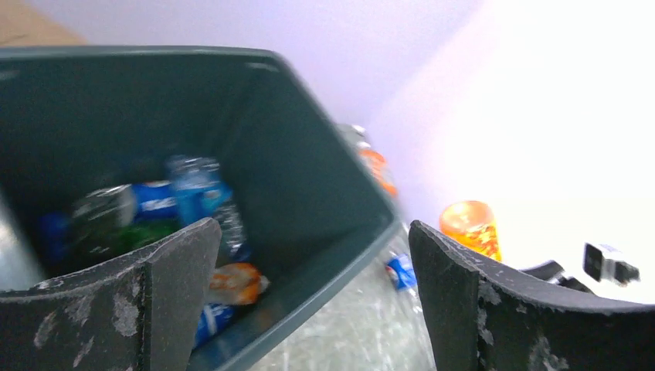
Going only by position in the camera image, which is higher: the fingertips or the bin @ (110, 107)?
the bin @ (110, 107)
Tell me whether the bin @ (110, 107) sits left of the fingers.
yes
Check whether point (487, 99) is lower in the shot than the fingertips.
no
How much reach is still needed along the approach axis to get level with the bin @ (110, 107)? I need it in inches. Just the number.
6.9
